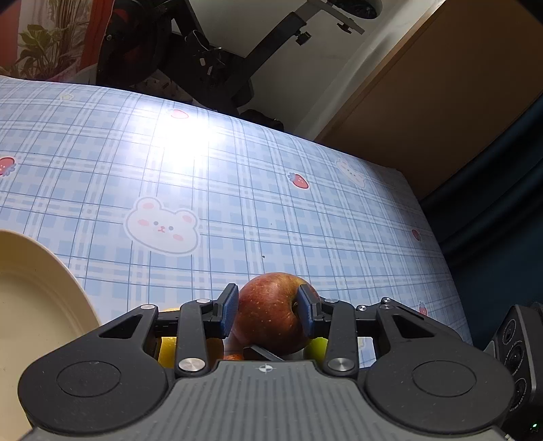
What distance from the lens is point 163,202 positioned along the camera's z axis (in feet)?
0.700

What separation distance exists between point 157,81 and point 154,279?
108.0cm

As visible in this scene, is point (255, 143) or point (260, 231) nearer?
point (260, 231)

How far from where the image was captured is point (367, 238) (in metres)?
0.332

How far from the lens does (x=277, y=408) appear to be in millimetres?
46

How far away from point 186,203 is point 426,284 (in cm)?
38.2

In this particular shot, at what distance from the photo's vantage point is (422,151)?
0.493 metres

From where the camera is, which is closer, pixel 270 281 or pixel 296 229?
pixel 270 281

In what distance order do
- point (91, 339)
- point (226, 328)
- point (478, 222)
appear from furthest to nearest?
1. point (478, 222)
2. point (226, 328)
3. point (91, 339)

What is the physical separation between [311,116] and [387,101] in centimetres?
57.2

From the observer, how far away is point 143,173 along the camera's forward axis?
21.7 centimetres

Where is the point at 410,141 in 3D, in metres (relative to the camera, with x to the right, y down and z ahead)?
(0.329, -0.202, 0.486)

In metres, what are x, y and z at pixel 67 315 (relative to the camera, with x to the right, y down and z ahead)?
(-0.128, 0.055, 0.118)

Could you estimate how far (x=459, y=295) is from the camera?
44.5 centimetres

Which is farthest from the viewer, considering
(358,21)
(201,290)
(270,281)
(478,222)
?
(358,21)

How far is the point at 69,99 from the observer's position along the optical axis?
210mm

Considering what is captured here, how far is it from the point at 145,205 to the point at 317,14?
1.040m

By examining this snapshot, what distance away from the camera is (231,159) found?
283mm

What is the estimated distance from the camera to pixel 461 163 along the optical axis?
18.57 inches

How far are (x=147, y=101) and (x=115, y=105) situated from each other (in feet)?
0.145

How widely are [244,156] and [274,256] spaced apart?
0.131m

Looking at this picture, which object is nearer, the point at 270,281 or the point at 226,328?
the point at 226,328

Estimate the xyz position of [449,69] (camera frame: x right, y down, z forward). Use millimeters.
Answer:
(369, -324, 332)
